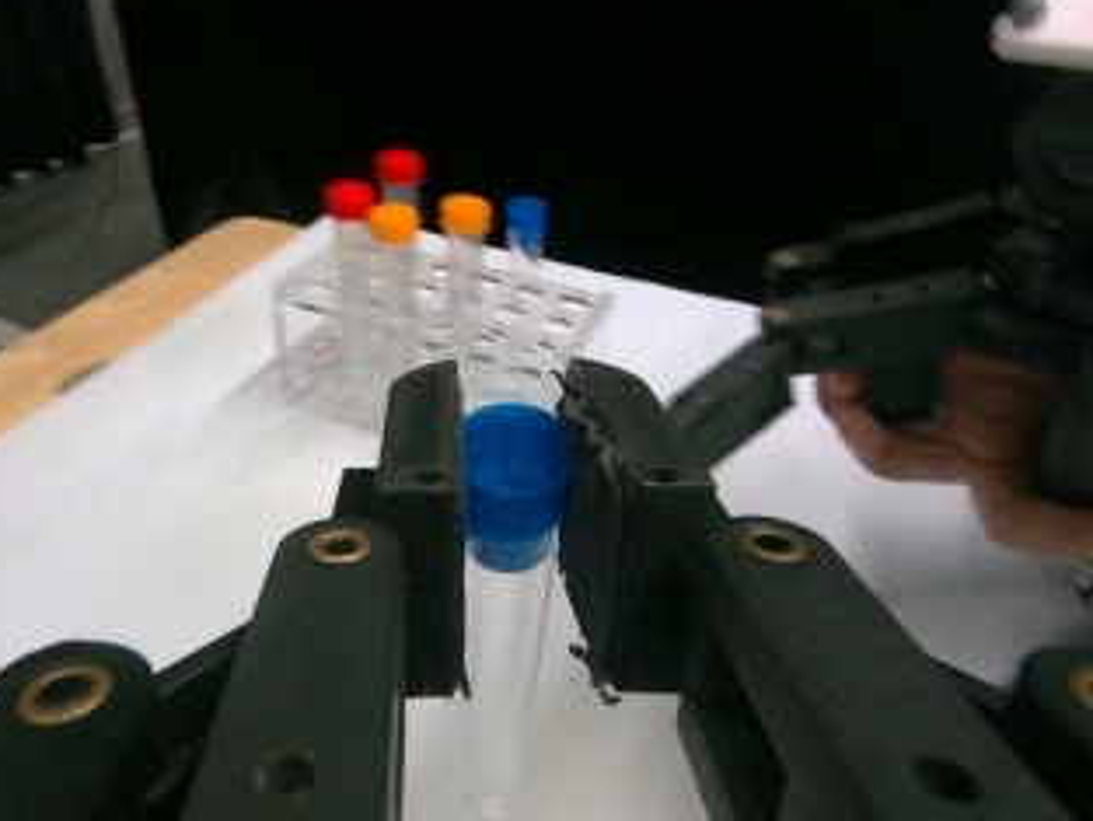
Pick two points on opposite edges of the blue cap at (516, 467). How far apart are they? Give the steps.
Physical span ≈ 2.1 cm
Endpoints: (516, 403), (516, 571)
Span in the image = 571 - 403 = 168 px
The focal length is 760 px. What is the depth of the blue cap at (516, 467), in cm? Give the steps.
Depth = focal length · physical span / span in the image = 760 · 2.1 / 168 = 9.5 cm
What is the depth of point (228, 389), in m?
0.434
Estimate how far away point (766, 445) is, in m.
0.401
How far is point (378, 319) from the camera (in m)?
0.367
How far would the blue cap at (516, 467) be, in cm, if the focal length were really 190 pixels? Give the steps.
Depth = focal length · physical span / span in the image = 190 · 2.1 / 168 = 2.4 cm
